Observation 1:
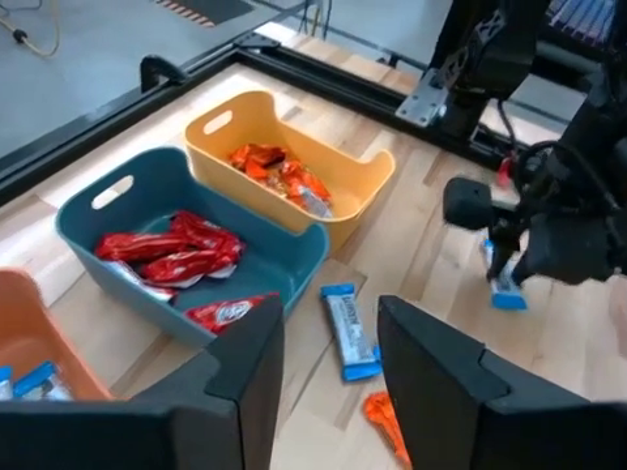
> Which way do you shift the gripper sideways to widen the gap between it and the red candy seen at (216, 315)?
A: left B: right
B
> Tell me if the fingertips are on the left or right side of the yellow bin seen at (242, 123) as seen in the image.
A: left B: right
B
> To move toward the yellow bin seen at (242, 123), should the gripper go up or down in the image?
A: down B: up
B
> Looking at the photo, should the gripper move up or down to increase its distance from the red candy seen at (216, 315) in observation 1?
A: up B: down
A
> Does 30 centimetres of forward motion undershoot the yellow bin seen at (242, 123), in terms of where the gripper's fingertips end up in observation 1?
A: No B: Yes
B
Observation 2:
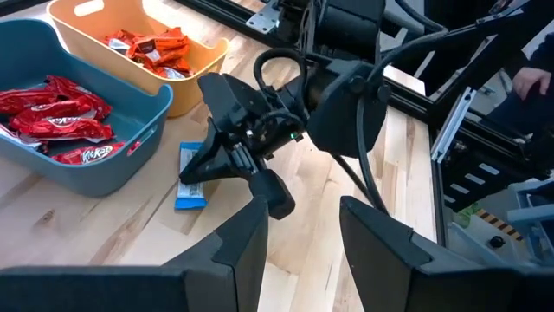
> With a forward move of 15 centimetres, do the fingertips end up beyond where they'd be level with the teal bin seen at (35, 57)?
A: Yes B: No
B
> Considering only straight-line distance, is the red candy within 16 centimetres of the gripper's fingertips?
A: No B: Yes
A
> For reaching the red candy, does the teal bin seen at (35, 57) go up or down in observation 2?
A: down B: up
A
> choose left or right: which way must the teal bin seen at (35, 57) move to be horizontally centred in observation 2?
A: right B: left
A
